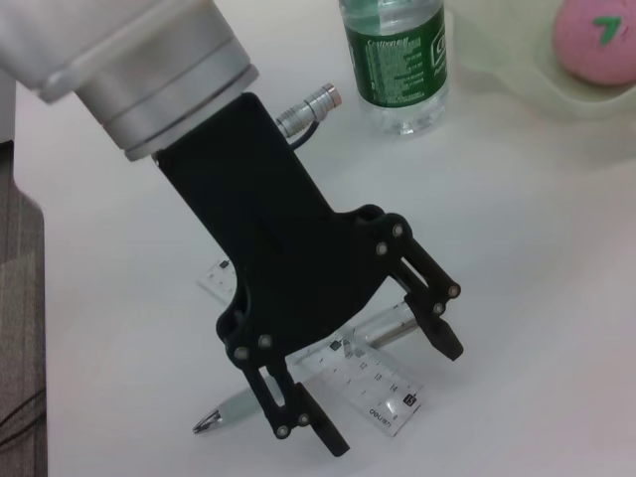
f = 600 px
- more distant of the bottle at (396, 60) / pixel (26, 361): Pixel (26, 361)
- est. distance the ruler at (382, 390) to the pen at (227, 412): 7.9 centimeters
- farther item, the ruler at (382, 390) vs pixel (151, 23): The ruler at (382, 390)
- Euclidean pixel (260, 91)–the bottle at (396, 60): 14.6 centimeters
- direct distance pixel (169, 402)–pixel (205, 333): 4.3 centimeters
- measured depth of pixel (169, 402): 32.5 centimeters
